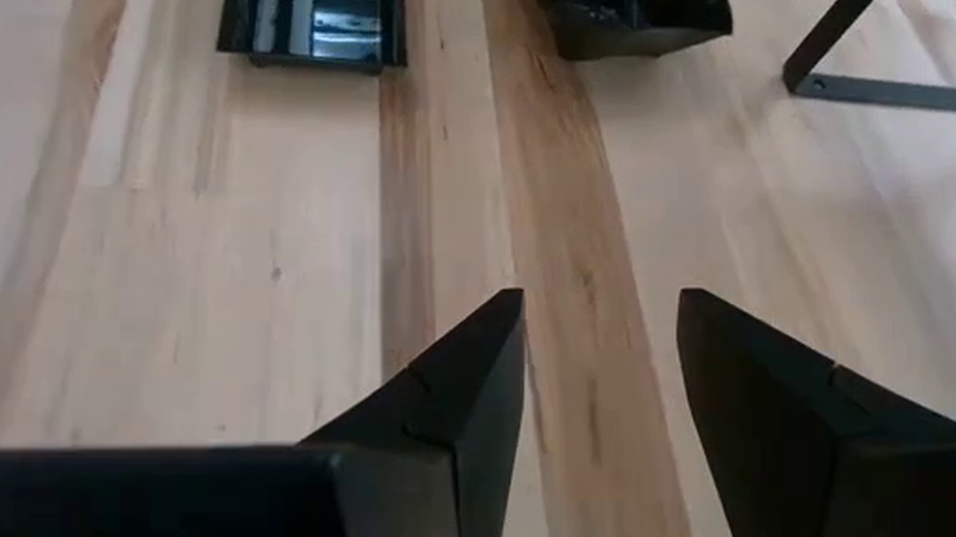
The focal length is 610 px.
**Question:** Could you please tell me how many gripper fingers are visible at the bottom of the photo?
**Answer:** There are two gripper fingers visible.

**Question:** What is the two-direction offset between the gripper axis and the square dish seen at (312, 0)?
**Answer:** Left by 102 mm; up by 48 mm

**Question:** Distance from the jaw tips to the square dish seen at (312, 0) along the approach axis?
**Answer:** About 147 mm

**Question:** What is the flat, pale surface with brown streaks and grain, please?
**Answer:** A wooden surface

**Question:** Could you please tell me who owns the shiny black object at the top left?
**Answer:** I'm sorry, but the photo can't show who owns it.

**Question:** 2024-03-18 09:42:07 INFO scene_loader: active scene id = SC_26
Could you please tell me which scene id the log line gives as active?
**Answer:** SC_26

